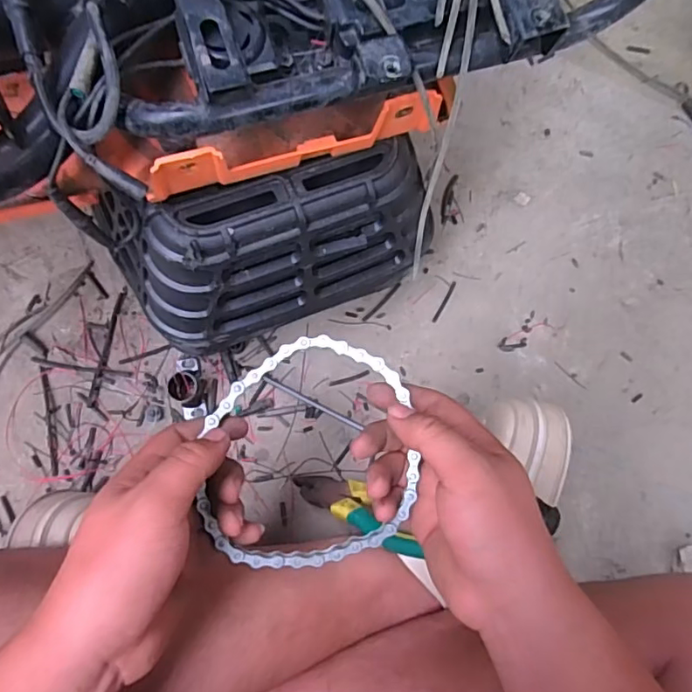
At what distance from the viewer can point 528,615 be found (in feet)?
0.886

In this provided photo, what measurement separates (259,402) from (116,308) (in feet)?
0.567

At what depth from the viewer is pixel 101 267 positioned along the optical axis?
0.561 m

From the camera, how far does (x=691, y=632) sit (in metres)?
0.348

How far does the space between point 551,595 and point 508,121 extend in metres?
0.535

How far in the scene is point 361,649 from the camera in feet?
1.413

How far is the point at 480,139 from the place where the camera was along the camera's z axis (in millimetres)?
631

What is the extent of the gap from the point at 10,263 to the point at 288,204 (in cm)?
35.6

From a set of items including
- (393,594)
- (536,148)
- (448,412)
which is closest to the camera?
(448,412)

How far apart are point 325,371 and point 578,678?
0.358 m

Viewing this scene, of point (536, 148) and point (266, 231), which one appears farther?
point (536, 148)

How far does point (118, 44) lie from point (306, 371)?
13.27 inches

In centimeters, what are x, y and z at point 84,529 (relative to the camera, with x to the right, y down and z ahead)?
(-12.6, 8.8, 26.7)

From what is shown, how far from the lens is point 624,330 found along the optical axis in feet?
2.002

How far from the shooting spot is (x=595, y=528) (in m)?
0.576

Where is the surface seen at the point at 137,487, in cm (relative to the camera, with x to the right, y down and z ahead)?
(-10.3, 7.0, 27.3)

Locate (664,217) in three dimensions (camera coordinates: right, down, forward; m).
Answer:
(0.366, -0.147, 0.637)

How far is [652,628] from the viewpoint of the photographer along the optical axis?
0.363 meters

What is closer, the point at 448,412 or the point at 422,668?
the point at 448,412

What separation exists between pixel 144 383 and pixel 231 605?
251 mm

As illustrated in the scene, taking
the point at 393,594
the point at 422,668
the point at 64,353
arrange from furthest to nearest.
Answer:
1. the point at 64,353
2. the point at 393,594
3. the point at 422,668

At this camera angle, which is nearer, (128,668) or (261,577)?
(128,668)

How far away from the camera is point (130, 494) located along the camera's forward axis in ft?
0.885
